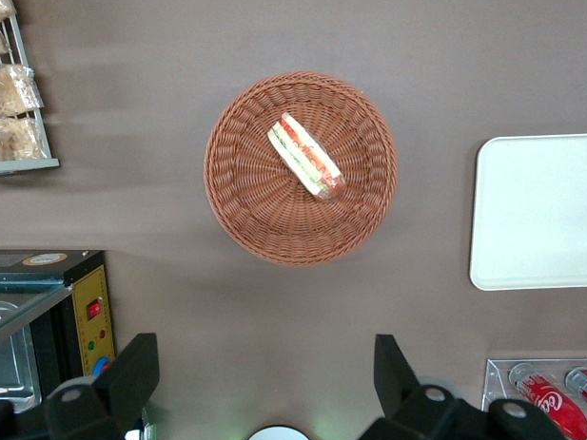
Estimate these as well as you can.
<question>Give a pixel on the round reddish-brown basket, and its distance along the optical axis in centimeters.</question>
<answer>(x=246, y=211), 61.1 centimetres</answer>
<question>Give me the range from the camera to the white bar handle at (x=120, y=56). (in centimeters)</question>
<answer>not in view</answer>
<question>Does the photo show a cream tray?</question>
<answer>yes</answer>
<question>How long would a straight line from pixel (x=200, y=163) to pixel (x=550, y=109) be in centimeters?</question>
<answer>57.3</answer>
<question>how much farther is pixel (x=216, y=394) compared to pixel (x=459, y=160)
(in centimeters)</question>
<answer>10.2</answer>
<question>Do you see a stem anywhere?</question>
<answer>no</answer>
